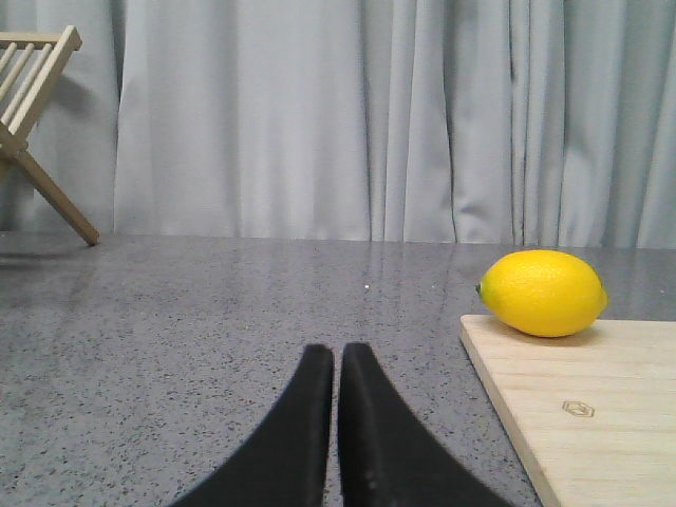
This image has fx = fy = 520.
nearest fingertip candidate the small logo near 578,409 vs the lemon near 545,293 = small logo
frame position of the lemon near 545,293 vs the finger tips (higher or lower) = higher
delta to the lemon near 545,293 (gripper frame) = right 5.9 inches, down 3.8 inches, forward 9.1 inches
